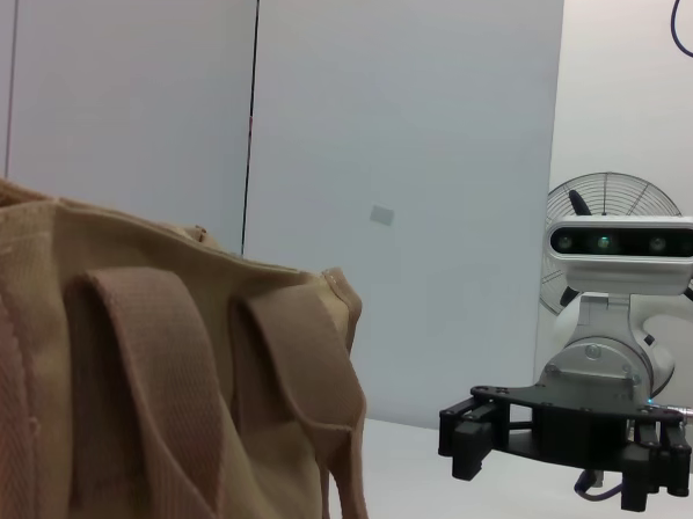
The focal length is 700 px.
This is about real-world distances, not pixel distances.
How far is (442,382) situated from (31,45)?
0.597 metres

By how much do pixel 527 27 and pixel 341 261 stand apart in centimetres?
37.4

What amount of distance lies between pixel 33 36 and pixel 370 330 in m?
0.527

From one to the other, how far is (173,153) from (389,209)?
28.7cm

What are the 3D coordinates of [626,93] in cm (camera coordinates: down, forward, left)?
(-36.5, 156.9, -61.3)

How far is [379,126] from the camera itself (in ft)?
3.075

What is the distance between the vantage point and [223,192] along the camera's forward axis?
103.0 centimetres

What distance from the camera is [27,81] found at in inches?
25.73

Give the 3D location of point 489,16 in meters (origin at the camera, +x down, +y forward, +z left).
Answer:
(-0.293, 0.863, -0.173)

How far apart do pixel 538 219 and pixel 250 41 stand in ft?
1.710

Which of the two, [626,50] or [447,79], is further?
[626,50]

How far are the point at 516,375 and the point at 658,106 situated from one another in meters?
0.953

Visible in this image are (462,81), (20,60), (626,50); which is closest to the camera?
(20,60)

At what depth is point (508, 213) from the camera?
33.99 inches

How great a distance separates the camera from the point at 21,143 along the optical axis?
656mm

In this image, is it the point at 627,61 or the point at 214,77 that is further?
the point at 627,61

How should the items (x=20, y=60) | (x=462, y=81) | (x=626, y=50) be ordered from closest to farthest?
1. (x=20, y=60)
2. (x=462, y=81)
3. (x=626, y=50)

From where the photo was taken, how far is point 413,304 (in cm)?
92.0

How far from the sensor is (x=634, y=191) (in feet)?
5.114

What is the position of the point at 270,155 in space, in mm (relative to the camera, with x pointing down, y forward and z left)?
(-149, 1015, 109)

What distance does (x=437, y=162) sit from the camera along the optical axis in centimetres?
90.2

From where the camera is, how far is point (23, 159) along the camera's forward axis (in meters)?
0.661

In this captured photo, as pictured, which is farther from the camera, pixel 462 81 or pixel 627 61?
pixel 627 61
